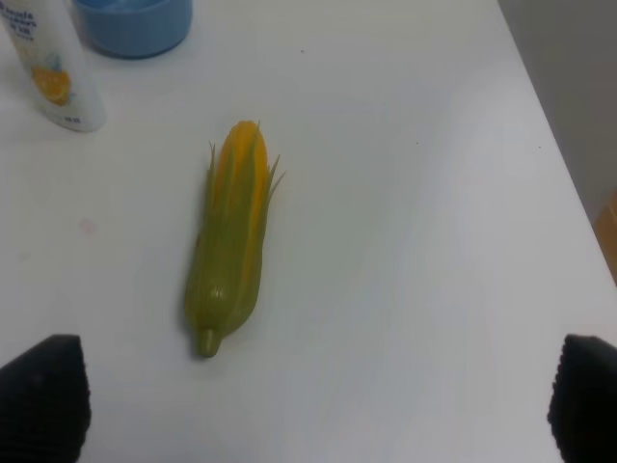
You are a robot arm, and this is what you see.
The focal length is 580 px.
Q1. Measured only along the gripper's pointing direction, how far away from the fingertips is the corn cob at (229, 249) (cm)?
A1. ~24.9 centimeters

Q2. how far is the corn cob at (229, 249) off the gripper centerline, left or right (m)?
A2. left by 0.054 meters

